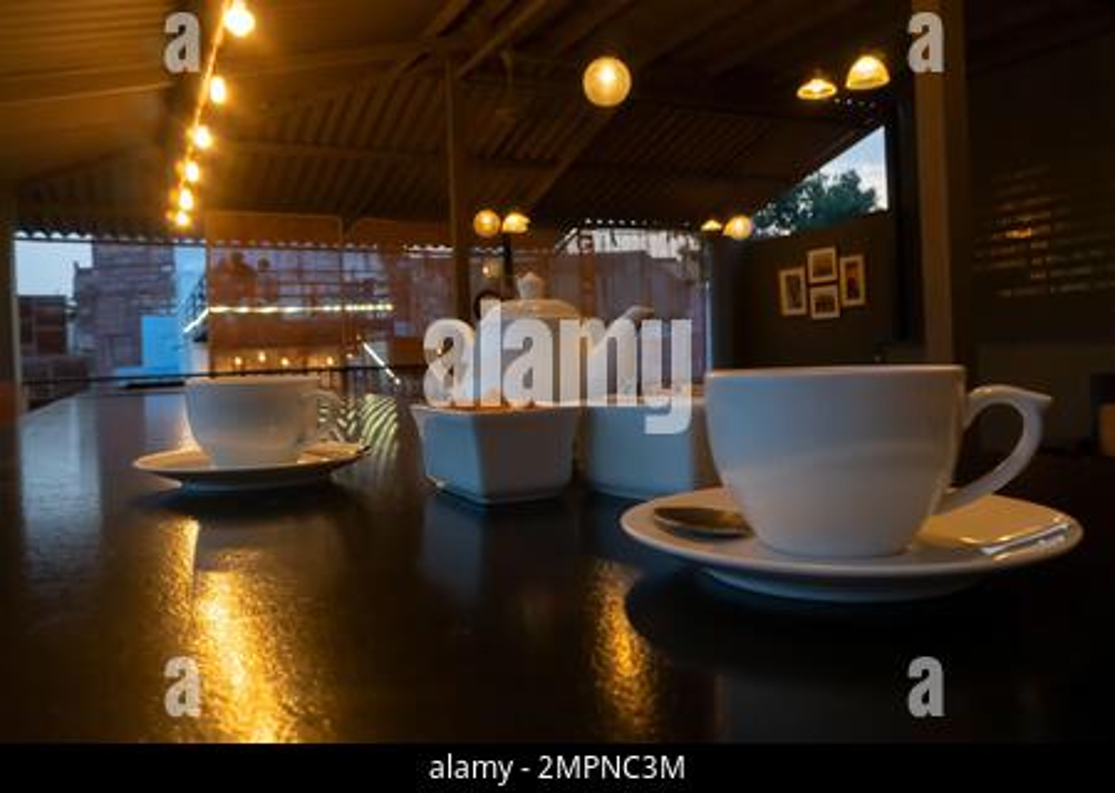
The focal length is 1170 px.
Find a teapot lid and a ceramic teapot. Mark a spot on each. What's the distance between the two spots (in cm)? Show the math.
Teapot lid: pixel (536, 301), depth: about 106.0 cm
Ceramic teapot: pixel (548, 323), depth: about 102.0 cm
Offset across the image: about 2.5 cm
Depth offset = 106.0 - 102.0 = 4.0 cm
Distance = sqrt(offset across the image^2 + depth offset^2) = sqrt(2.5^2 + 4.0^2) = 4.7 cm
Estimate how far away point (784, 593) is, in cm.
66.7
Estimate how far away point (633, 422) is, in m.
0.897
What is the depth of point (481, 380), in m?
0.997
